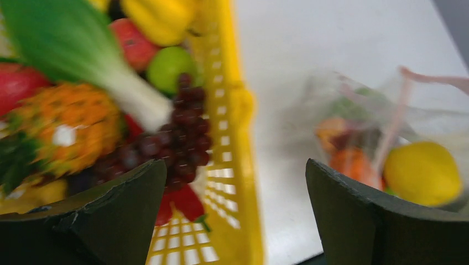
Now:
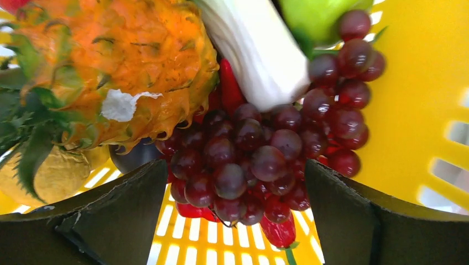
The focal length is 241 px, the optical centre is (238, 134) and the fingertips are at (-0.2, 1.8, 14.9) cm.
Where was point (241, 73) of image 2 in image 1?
[137, 117]
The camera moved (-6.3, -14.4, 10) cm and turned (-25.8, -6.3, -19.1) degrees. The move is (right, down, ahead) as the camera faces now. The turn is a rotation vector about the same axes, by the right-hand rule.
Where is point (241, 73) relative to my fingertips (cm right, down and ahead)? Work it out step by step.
In image 1: (137, 117)
Lens distortion: small
Corrected for the turn = (137, 117) rotated by (25.8, 6.3, 19.1) degrees = (184, -34)
Parallax in y = -34 - 73 = -107 px
Pixels from centre = -34 - 134 = -168 px
Depth = (focal length · move down - pixels from centre · move ahead) / parallax = (241 · (-14.4) - (-168) · 10) / (-107) = (-3470.4 - (-1680)) / (-107) = -1790.4 / (-107) = 16.7 cm
Right of the camera = (x - centre x) · depth / focal length = (241 - 238) · 16.7 / 241 = 0.2 cm
Down from the camera = (y - centre y) · depth / focal length = (73 - 134) · 16.7 / 241 = -4.2 cm
From the fingertips = (right, down, depth) - fingertips = (0.2, -4.2, 16.7) - (-0.2, 1.8, 14.9) = (0.4, -6.0, 1.8) cm
Between the fingers? no
